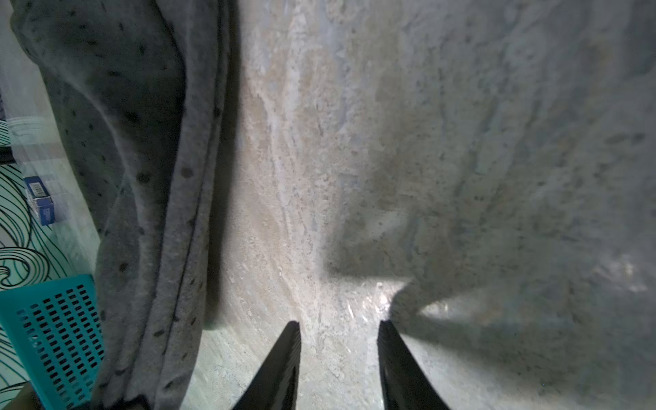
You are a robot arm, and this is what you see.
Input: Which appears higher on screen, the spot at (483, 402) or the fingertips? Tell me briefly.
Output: The fingertips are higher in the image.
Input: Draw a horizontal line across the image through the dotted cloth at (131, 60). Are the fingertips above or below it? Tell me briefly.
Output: The fingertips appear below the dotted cloth at (131, 60) in the image.
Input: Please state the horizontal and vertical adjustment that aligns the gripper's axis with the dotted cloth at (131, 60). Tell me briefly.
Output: Slide 95 mm left and 96 mm up.
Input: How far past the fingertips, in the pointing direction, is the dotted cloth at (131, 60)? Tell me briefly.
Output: The dotted cloth at (131, 60): 60 mm.
